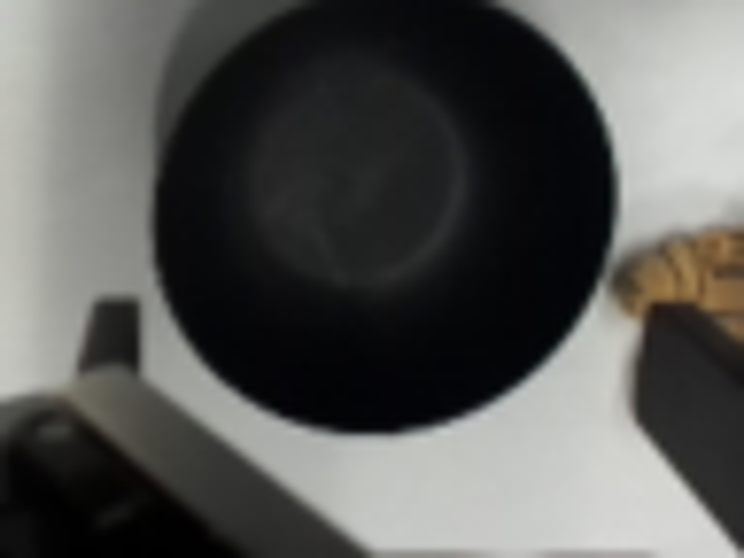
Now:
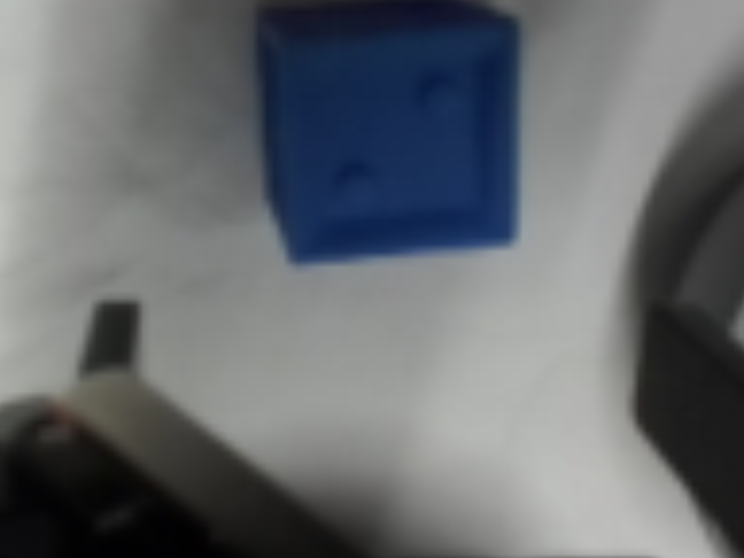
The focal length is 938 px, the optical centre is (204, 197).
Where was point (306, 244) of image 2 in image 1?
out of view
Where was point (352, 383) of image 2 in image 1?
out of view
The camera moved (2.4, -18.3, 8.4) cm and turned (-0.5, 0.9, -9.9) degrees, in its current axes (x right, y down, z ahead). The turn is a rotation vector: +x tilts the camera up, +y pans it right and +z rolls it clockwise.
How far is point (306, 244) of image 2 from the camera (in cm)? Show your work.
Same point in image 1: out of view, so can't triangulate
Depth by eye ≈ 22.7 cm
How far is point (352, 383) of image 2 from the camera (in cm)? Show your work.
Same point in image 1: out of view, so can't triangulate
Depth by eye ≈ 29.2 cm
